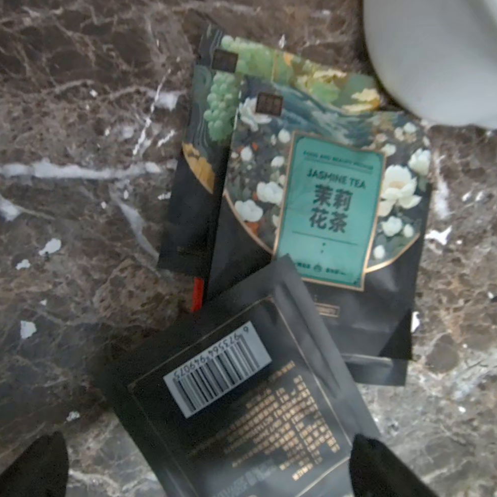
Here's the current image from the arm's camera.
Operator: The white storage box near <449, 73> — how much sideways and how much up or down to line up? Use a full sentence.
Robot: Aiming the tool tip at the white storage box near <449, 73> without moving forward requires 7.5 centimetres to the right and 8.9 centimetres up.
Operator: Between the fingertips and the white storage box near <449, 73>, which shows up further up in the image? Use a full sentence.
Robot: The white storage box near <449, 73> is further up in the image.
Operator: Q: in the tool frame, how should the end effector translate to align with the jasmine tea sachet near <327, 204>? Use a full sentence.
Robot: Getting the TCP in line with the jasmine tea sachet near <327, 204> takes 4.1 centimetres to the right and 4.9 centimetres up.
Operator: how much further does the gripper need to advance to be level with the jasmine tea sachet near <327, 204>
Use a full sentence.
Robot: The remaining forward travel before the fingers are even with the jasmine tea sachet near <327, 204> is 5.8 centimetres.
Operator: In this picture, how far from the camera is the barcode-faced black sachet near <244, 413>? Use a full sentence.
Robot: Relative to the camera, the barcode-faced black sachet near <244, 413> sits at a depth of 12.1 centimetres.
